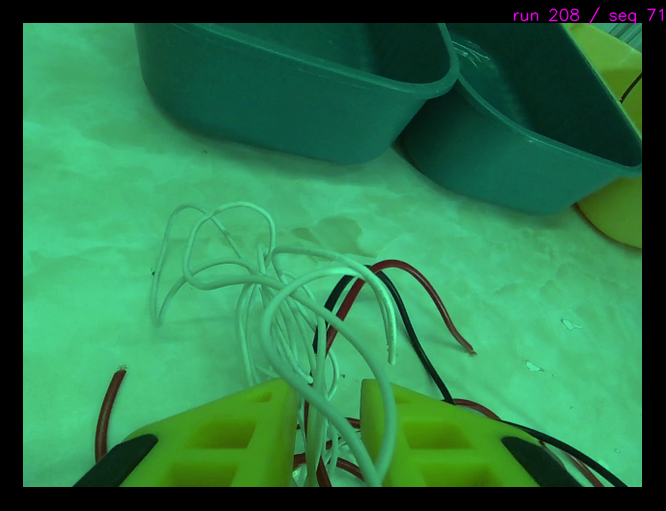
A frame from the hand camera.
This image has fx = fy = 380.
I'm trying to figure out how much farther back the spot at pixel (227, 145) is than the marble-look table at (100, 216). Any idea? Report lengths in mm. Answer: 46 mm.
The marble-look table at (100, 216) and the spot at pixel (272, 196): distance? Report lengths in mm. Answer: 78 mm.
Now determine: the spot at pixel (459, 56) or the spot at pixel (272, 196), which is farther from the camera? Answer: The spot at pixel (459, 56).
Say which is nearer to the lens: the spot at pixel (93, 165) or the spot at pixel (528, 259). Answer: The spot at pixel (93, 165).
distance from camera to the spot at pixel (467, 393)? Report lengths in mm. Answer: 180 mm.
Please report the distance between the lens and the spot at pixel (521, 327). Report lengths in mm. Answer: 217 mm.
